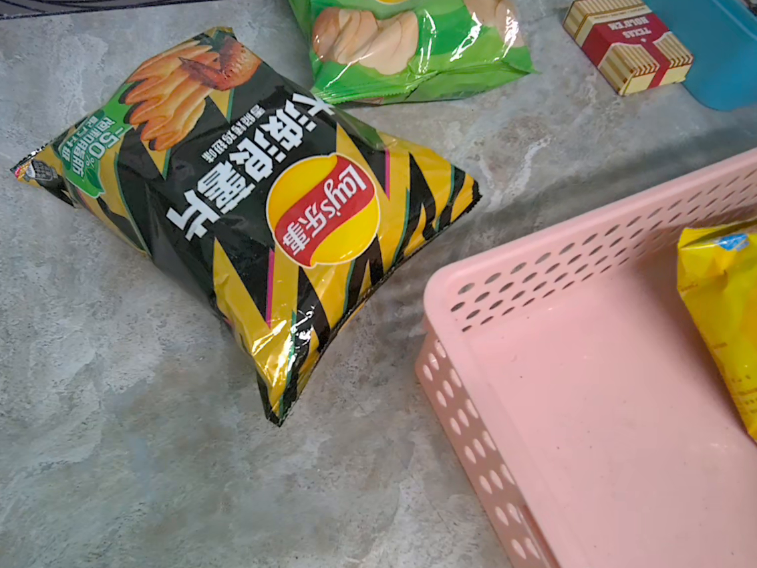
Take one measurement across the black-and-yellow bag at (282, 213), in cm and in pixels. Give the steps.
Actual size ≈ 18.2 cm
Edges: (134, 72), (368, 295)
Size in pixels = √((368 - 134)² + (295 - 72)²) = 323 px
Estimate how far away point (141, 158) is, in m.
0.230
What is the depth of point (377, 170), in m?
0.232
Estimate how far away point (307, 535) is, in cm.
22.5
